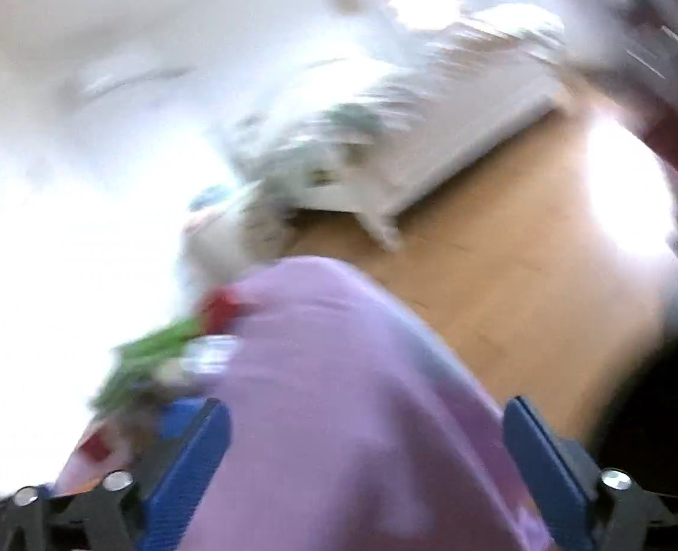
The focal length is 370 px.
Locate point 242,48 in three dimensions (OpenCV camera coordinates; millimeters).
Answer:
(-1001, -2302, 3160)

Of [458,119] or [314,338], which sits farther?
[458,119]

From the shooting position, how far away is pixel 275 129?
3.346 metres

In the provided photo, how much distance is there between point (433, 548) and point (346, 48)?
166.18 inches

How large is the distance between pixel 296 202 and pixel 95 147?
1.727m

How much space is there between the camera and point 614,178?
116.9 centimetres

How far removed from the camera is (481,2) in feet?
9.482

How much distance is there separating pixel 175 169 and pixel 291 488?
3213 mm

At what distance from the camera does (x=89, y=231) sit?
162.4cm

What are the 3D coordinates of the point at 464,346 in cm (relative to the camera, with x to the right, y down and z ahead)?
(35.7, 20.0, 100.8)

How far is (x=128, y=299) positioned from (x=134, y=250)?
2.265ft

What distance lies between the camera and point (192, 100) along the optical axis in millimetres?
3134

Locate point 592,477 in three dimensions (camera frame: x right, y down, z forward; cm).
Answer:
(5.7, 4.4, 6.0)

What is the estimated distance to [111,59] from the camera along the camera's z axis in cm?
240.8

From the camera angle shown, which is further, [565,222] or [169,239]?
[169,239]

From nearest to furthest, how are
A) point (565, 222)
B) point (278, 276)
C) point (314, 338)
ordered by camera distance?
point (314, 338), point (278, 276), point (565, 222)

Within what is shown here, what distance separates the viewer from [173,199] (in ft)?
9.212

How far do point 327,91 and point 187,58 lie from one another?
1.477 metres

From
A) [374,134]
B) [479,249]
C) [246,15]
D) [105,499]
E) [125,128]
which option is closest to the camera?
[105,499]

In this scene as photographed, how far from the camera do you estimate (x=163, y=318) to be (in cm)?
186.1

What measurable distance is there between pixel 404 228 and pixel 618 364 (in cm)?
138.9

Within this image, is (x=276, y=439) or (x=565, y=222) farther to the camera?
(x=565, y=222)

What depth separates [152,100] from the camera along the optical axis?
9.231 feet
